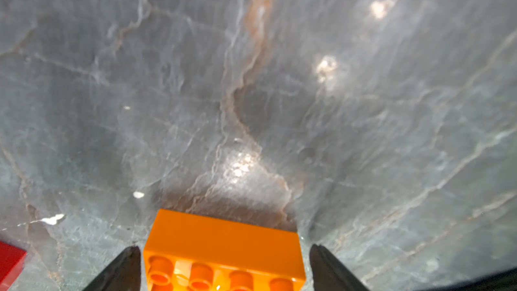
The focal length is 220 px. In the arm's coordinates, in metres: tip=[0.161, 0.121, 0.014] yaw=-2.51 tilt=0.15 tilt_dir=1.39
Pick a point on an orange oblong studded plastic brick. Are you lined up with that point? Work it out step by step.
Orange oblong studded plastic brick: pixel (231, 264)
Going straight down, the gripper lands at: (227, 258)
Error right in the image: about 0.003 m
Error up in the image: about 0.010 m, ignoring height (the point only appears below the landing spot because of the viewpoint)
Image right, in the arm's axes = (cos(yaw), sin(yaw)) = (cos(-2.51), sin(-2.51)) = (-0.807, -0.590)
Image up, in the arm's axes = (-sin(yaw), cos(yaw)) = (0.590, -0.807)
Move = error right * image right + error up * image up = 0.003 * (-0.807, -0.590) + 0.010 * (0.590, -0.807) = (0.003, -0.010) m
Goal = tip + move = (0.161, 0.121) + (0.003, -0.010) = (0.164, 0.111) m
Length of the move = sqrt(0.003^2 + (-0.010)^2) = 0.010 m
Lined up (within 0.02 m)? 0.010 < 0.02, so yes
